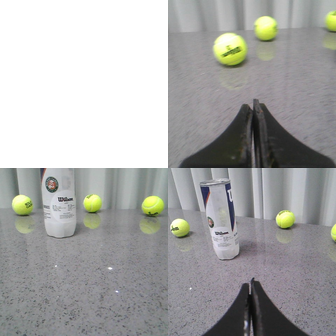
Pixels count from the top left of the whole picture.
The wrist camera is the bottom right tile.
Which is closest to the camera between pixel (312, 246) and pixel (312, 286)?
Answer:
Pixel (312, 286) is closest.
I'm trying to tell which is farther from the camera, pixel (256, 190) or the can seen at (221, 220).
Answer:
Looks like pixel (256, 190).
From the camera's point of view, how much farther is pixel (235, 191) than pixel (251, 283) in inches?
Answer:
Depth difference is 25.7 inches.
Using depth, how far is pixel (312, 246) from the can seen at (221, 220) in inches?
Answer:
approx 11.2 inches
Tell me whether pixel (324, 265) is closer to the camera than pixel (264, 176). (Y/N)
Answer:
Y
